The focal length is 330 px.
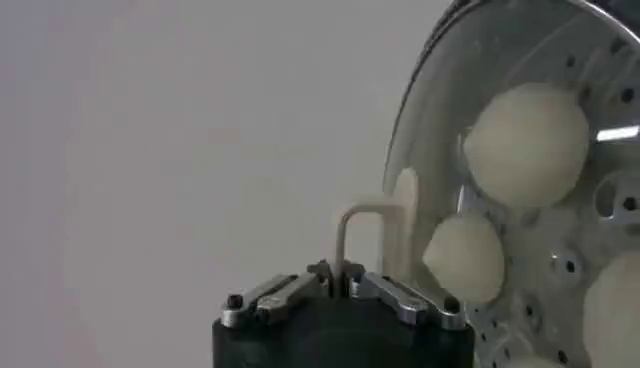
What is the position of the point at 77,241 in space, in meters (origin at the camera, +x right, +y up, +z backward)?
(-0.350, -0.083, -0.477)

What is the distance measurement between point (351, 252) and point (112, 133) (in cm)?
39.3

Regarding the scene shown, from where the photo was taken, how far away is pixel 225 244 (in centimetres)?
48.8

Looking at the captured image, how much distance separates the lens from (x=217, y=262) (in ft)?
1.604

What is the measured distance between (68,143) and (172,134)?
149 mm

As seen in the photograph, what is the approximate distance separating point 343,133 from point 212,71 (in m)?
0.209

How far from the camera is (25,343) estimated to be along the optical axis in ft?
1.573

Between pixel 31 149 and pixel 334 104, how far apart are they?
439 mm

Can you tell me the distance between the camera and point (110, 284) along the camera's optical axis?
0.483m

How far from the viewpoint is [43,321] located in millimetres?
480

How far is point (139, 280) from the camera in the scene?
484 mm

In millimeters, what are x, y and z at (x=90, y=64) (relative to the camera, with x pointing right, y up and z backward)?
(-322, 170, -463)

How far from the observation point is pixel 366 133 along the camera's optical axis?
0.494 m

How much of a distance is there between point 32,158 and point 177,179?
0.676 feet

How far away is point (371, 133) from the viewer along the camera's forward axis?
1.623 feet

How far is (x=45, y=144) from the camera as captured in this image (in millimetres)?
467

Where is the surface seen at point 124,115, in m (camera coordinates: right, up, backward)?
(-0.277, 0.099, -0.470)

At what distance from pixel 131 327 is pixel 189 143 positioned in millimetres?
288
